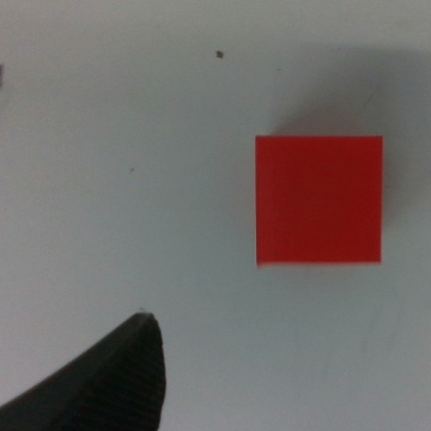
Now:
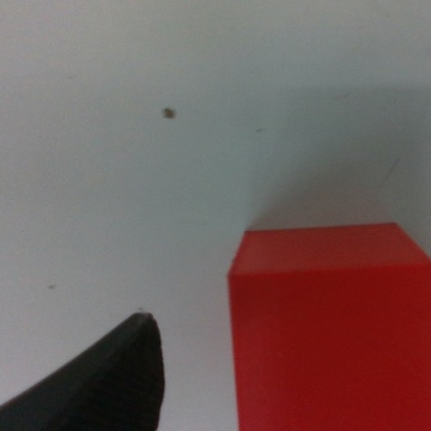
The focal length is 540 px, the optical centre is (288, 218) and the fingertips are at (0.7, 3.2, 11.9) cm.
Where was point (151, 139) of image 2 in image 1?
[206, 72]
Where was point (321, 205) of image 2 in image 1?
[317, 125]
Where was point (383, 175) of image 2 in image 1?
[360, 106]
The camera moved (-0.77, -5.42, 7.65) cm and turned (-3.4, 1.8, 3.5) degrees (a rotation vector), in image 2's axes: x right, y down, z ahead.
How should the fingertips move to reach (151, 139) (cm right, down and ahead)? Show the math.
Match in image 1: (206, 72)
Lens distortion: small
Without the rotation = (206, 72) rotated by (3.4, -1.8, -3.5) degrees = (177, 42)
Parallax in y = 42 − 139 = -97 px
Pixels from centre = 42 − 218 = -176 px
Depth = (focal length × move down − pixels from centre × move ahead) / parallax = (540 × (-5.42) − (-176) × 7.65) / (-97) = (-2926.8 − (-1346.4)) / (-97) = -1580.4 / (-97) = 16.3 cm
Right of the camera = (x − centre x) × depth / focal length = (151 − 288) × 16.3 / 540 = -4.1 cm
Down from the camera = (y − centre y) × depth / focal length = (139 − 218) × 16.3 / 540 = -2.4 cm
From the fingertips = (right, down, depth) − fingertips = (-4.1, -2.4, 16.3) − (0.7, 3.2, 11.9) = (-4.8, -5.6, 4.4) cm
Is that point where the fingertips would close? no
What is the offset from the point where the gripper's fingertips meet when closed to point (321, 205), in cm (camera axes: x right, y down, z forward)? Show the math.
Match in image 1: (317, 125)
Lens distortion: small
Without the rotation = (317, 125) rotated by (3.4, -1.8, -3.5) degrees = (293, 91)
Parallax in y = 91 − 205 = -114 px
Pixels from centre = 91 − 218 = -127 px
Depth = (focal length × move down − pixels from centre × move ahead) / parallax = (540 × (-5.42) − (-127) × 7.65) / (-114) = (-2926.8 − (-971.55)) / (-114) = -1955.25 / (-114) = 17.2 cm
Right of the camera = (x − centre x) × depth / focal length = (321 − 288) × 17.2 / 540 = 1.1 cm
Down from the camera = (y − centre y) × depth / focal length = (205 − 218) × 17.2 / 540 = -0.4 cm
From the fingertips = (right, down, depth) − fingertips = (1.1, -0.4, 17.2) − (0.7, 3.2, 11.9) = (0.4, -3.6, 5.3) cm
Is that point where the fingertips would close? no
